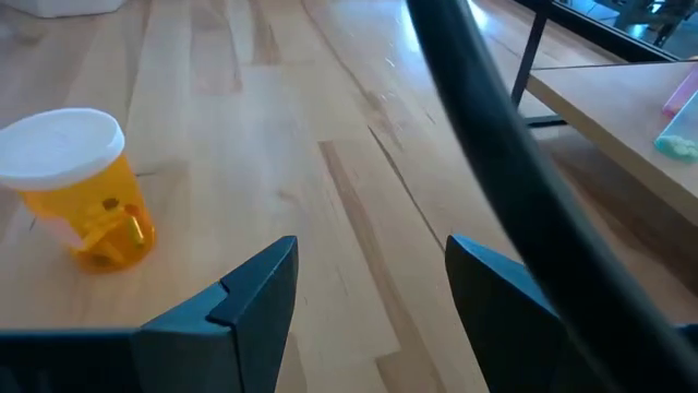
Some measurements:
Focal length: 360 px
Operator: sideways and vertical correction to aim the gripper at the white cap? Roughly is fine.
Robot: Adjust 5 inches left and 1 inch up.
